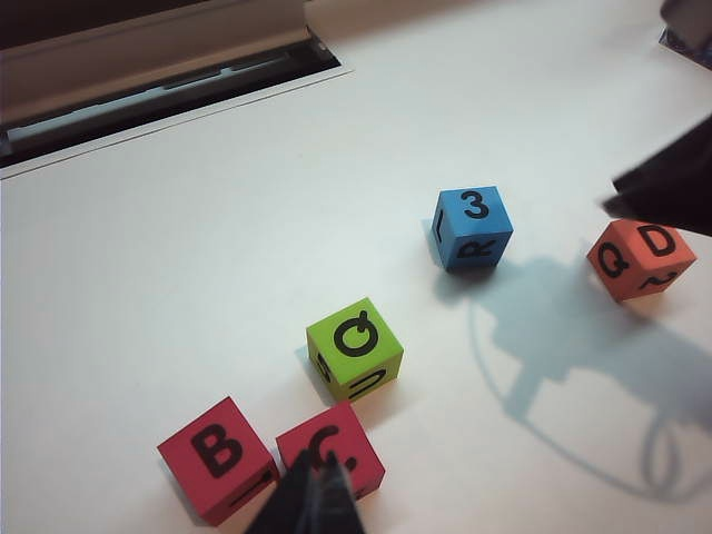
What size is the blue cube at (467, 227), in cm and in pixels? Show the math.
Actual size ≈ 7.1 cm
Edges: (433, 231), (511, 224)
Size in pixels = sqrt((511 - 433)^2 + (231 - 224)^2) = 78 px
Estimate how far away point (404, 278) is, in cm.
44.4
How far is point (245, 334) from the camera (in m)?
0.406
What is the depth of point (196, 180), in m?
0.495
